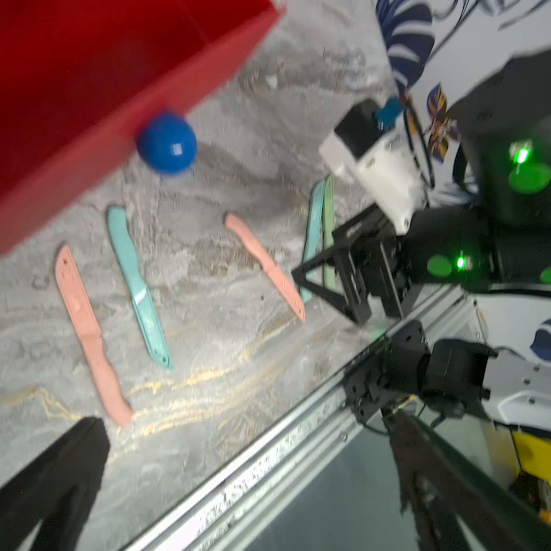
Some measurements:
The salmon-pink fruit knife @ [70, 282] — depth?
A. 20.6 cm
B. 29.1 cm
B
Are my fingertips within 60 cm of the teal knife @ [121, 242]?
A. Yes
B. No
A
left or right of the jaws: the salmon-pink fruit knife @ [70, 282]
A. right
B. left
B
